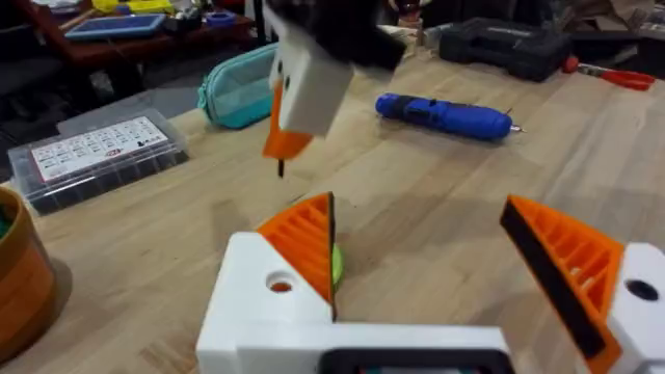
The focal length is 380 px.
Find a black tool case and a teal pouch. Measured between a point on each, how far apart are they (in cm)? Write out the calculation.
Black tool case: at (503, 47), depth ≈ 77.0 cm
Teal pouch: at (239, 88), depth ≈ 59.8 cm
Difference across the image ≈ 51.3 cm
Depth difference = 77.0 - 59.8 = 17.2 cm
Distance = √(difference across the image² + depth difference²) = √(51.3² + 17.2²) = 54.1 cm
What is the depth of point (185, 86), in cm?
157.4
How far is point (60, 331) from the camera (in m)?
0.326
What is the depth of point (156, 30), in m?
1.362
